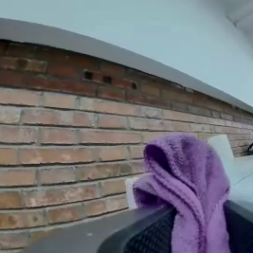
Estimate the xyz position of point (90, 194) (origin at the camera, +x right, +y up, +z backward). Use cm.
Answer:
(-12.9, -21.7, -48.0)

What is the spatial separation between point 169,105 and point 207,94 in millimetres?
317

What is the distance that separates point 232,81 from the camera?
2.800 feet

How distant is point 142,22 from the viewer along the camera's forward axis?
56.7 cm

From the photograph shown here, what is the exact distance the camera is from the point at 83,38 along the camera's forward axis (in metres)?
0.464

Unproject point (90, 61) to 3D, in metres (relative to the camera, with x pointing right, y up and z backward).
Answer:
(-0.157, 0.257, -0.599)

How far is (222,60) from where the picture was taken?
852 millimetres

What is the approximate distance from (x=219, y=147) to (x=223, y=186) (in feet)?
2.184

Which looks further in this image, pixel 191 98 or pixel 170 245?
pixel 191 98

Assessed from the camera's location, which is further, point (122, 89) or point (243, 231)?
point (122, 89)

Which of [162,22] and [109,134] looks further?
[162,22]

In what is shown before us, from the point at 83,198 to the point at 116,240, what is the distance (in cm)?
46.5

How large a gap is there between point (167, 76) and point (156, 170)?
63.6cm

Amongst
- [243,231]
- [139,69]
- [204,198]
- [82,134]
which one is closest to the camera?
[243,231]

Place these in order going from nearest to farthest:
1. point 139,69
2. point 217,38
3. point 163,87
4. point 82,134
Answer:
point 82,134, point 139,69, point 163,87, point 217,38

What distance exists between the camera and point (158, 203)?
98 millimetres

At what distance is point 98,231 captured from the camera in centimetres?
6.9

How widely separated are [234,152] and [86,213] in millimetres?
1050

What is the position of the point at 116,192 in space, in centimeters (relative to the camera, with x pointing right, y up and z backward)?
(-4.9, -23.1, -51.1)

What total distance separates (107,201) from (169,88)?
1.957 feet

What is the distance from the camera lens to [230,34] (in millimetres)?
1157

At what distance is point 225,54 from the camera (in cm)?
91.7

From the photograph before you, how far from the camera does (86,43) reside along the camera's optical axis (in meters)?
0.486
